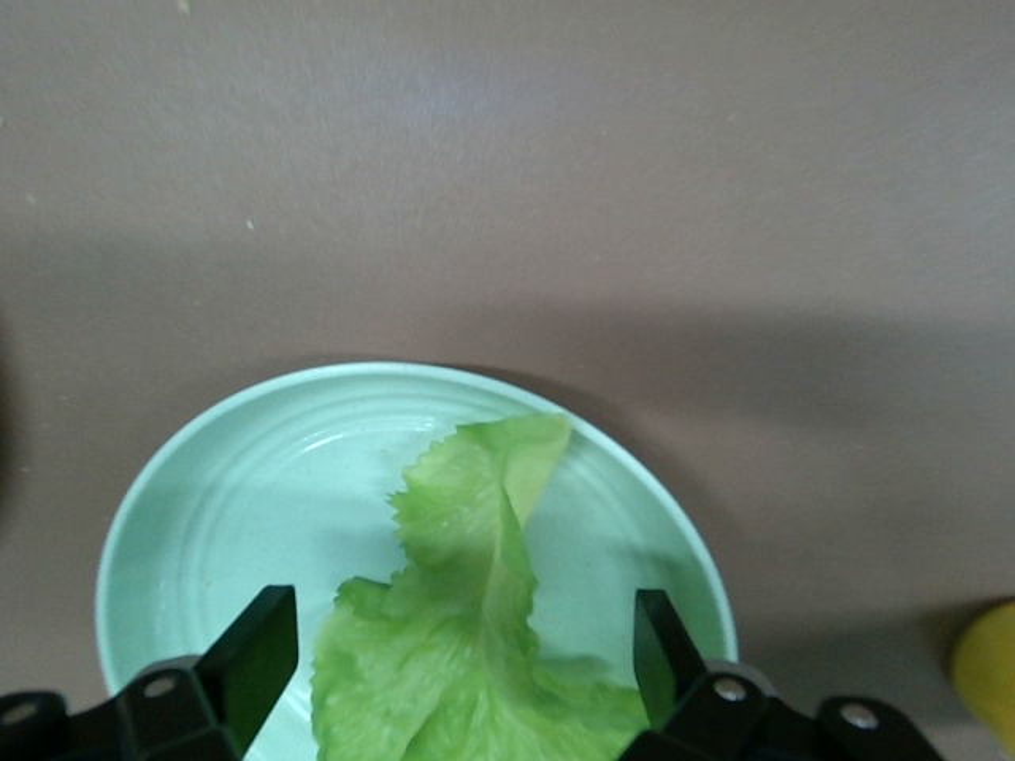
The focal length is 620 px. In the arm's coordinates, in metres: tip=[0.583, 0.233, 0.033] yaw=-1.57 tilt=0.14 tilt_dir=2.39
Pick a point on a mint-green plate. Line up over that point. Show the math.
Mint-green plate: pixel (270, 492)
Where the gripper would land: (478, 577)
Offset right in the image ~ -0.070 m
Offset up in the image ~ 0.018 m
Image right, in the arm's axes = (cos(yaw), sin(yaw)) = (cos(-1.57), sin(-1.57)) = (0.001, -1.000)
Image up, in the arm's axes = (-sin(yaw), cos(yaw)) = (1.000, 0.001)
Move = offset right * image right + offset up * image up = -0.070 * (0.001, -1.000) + 0.018 * (1.000, 0.001) = (0.018, 0.070) m
Goal = tip + move = (0.583, 0.233) + (0.018, 0.070) = (0.601, 0.303) m
Length of the move = sqrt(0.018**2 + 0.070**2) = 0.072 m
Lined up before moving (within 0.02 m)? 0.072 >= 0.02, so no
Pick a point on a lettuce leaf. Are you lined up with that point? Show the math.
Lettuce leaf: pixel (428, 669)
Where the gripper would land: (478, 577)
Offset right in the image ~ -0.017 m
Offset up in the image ~ -0.033 m
Image right, in the arm's axes = (cos(yaw), sin(yaw)) = (cos(-1.57), sin(-1.57)) = (0.001, -1.000)
Image up, in the arm's axes = (-sin(yaw), cos(yaw)) = (1.000, 0.001)
Move = offset right * image right + offset up * image up = -0.017 * (0.001, -1.000) + (-0.033) * (1.000, 0.001) = (-0.033, 0.017) m
Goal = tip + move = (0.583, 0.233) + (-0.033, 0.017) = (0.550, 0.250) m
Length of the move = sqrt((-0.033)**2 + 0.017**2) = 0.037 m
Lined up (within 0.02 m)? 0.037 >= 0.02, so no
